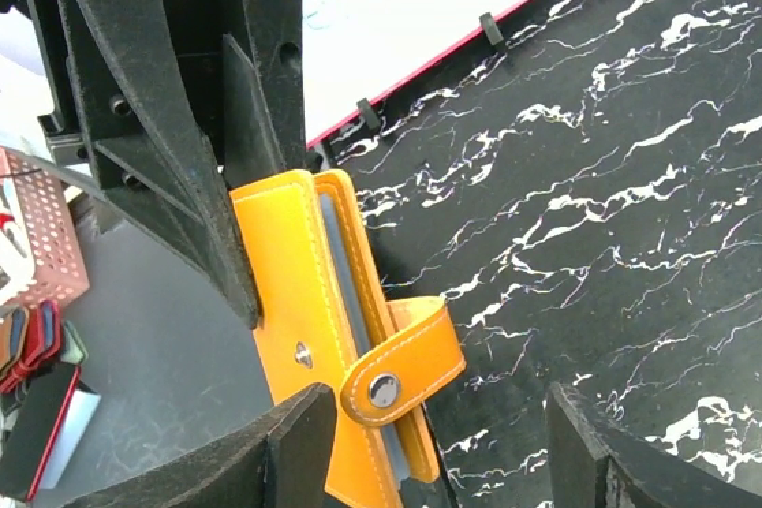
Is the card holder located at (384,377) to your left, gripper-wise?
yes
